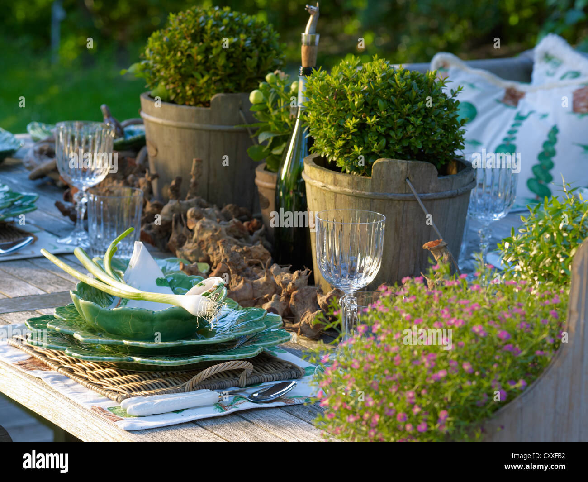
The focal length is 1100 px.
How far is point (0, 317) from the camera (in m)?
1.58
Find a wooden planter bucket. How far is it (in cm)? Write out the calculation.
Location: (394, 208)
Edge pixels: (306, 193), (465, 221)
Span in pixels = sqrt((465 - 306)**2 + (221 - 193)**2) = 161 px
Real span ~ 23.4 cm
Distance = focal length * real span / span in pixels = 1100 * 23.4 / 161 = 159.9 cm
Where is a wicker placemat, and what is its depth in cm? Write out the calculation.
Location: (162, 381)
Edge pixels: (9, 344), (301, 376)
Span in pixels = sqrt((301 - 9)**2 + (376 - 344)**2) = 294 px
Real span ~ 36.4 cm
Distance = focal length * real span / span in pixels = 1100 * 36.4 / 294 = 136.2 cm
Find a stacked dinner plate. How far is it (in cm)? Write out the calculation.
Location: (155, 329)
Edge pixels: (28, 327), (289, 334)
Span in pixels = sqrt((289 - 28)**2 + (334 - 327)**2) = 261 px
Real span ~ 32.6 cm
Distance = focal length * real span / span in pixels = 1100 * 32.6 / 261 = 137.4 cm
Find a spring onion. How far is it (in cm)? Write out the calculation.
Location: (123, 290)
Edge pixels: (40, 251), (219, 306)
Span in pixels = sqrt((219 - 40)**2 + (306 - 251)**2) = 187 px
Real span ~ 23.3 cm
Distance = focal length * real span / span in pixels = 1100 * 23.3 / 187 = 137.1 cm
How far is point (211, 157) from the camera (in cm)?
212.2
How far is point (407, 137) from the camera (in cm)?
161.1
